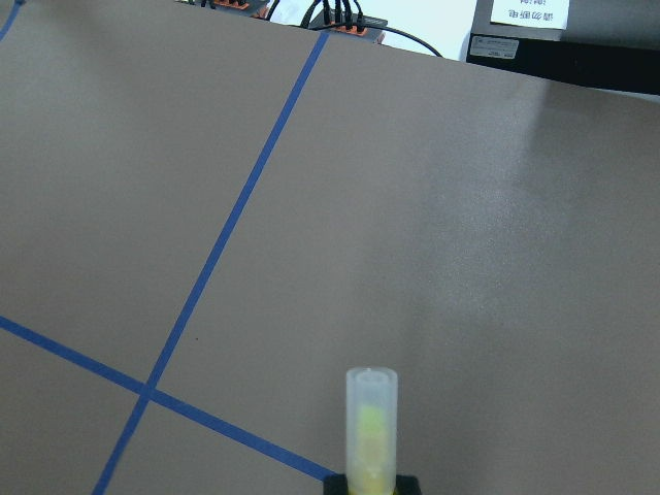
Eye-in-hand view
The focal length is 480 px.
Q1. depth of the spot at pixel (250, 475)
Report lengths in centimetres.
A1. 37.8 cm.

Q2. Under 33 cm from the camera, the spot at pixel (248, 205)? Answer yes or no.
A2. No.

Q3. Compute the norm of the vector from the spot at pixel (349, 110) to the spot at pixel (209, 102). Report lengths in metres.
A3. 0.151 m.

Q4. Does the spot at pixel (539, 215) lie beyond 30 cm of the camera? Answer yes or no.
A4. Yes.

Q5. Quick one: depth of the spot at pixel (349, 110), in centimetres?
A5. 47.6 cm.

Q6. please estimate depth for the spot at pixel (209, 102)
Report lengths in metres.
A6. 0.506 m.

